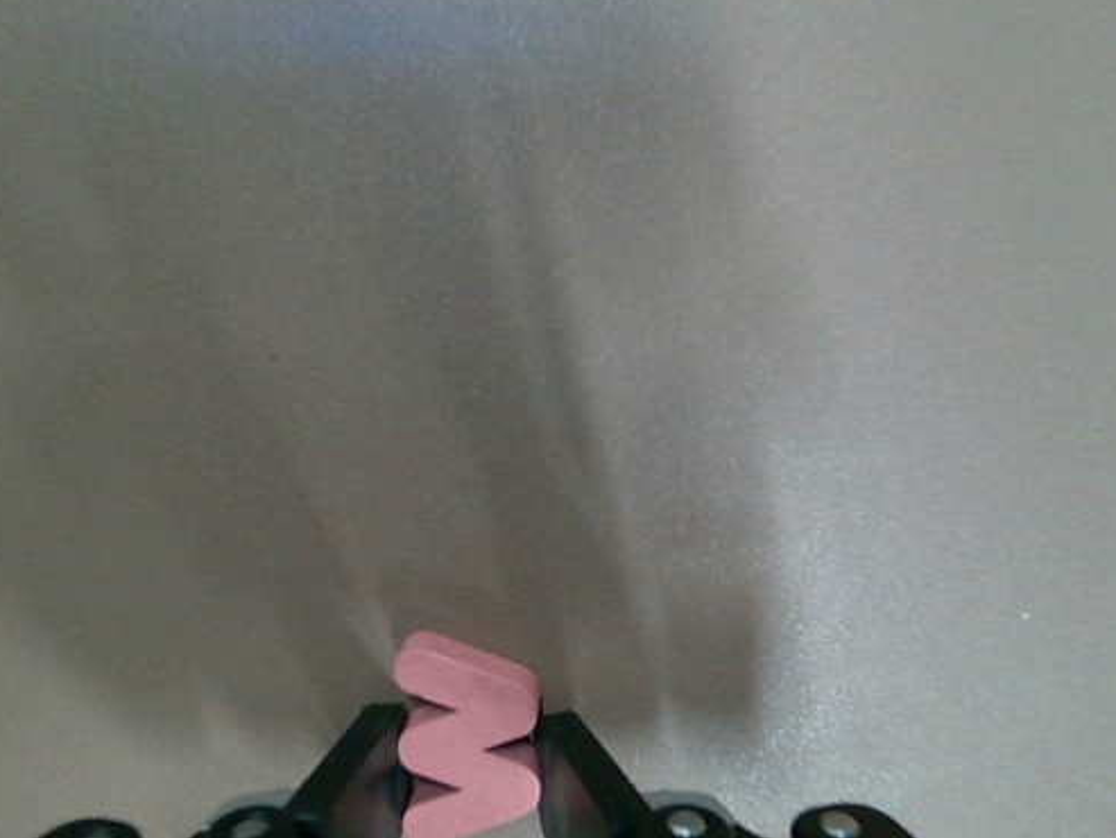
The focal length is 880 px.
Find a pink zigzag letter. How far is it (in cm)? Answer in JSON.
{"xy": [469, 759], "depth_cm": 14.6}
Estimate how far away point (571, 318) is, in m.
0.14
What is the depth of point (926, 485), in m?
0.14
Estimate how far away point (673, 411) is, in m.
0.15
